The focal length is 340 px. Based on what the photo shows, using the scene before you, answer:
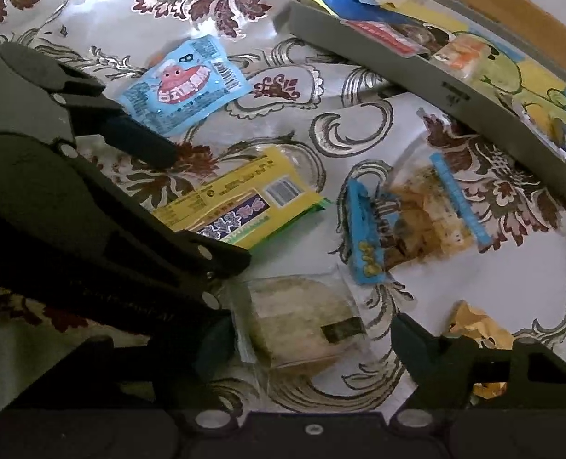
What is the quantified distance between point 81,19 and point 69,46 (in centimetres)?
3.1

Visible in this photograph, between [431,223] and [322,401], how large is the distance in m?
0.130

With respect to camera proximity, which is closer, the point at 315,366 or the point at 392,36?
the point at 315,366

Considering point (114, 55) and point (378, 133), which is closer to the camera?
point (378, 133)

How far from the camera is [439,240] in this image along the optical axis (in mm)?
199

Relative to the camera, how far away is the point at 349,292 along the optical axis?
15.8cm

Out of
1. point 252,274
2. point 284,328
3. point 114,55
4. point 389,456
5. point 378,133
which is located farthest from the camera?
point 114,55

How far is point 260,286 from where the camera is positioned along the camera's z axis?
6.12 inches

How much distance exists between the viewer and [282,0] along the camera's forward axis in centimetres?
30.3

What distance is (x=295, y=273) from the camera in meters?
0.190

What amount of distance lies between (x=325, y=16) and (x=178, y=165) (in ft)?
0.571

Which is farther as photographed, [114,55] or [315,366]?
[114,55]

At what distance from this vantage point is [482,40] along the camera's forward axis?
1.136 ft

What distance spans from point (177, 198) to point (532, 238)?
0.767 feet

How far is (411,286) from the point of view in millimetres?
191

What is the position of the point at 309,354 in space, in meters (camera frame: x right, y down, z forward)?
(0.010, 0.051, 0.134)

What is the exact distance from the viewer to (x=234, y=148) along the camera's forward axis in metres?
0.225

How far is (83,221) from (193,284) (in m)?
0.042

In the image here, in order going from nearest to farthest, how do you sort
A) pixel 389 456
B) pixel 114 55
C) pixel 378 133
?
pixel 389 456, pixel 378 133, pixel 114 55

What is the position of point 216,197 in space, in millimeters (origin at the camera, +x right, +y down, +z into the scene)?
(-38, -18, 193)

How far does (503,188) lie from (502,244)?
0.041 m

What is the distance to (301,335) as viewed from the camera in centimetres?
13.9

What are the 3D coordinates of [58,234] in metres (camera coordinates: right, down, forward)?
(-0.055, 0.001, 0.071)
